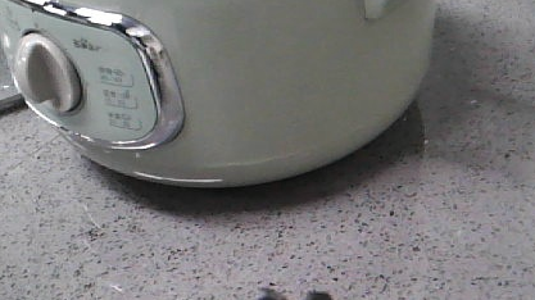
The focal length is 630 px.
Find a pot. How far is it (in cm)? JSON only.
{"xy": [202, 66], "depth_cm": 27.9}
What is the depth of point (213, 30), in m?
0.269
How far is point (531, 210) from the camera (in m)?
0.322
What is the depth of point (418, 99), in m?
0.404
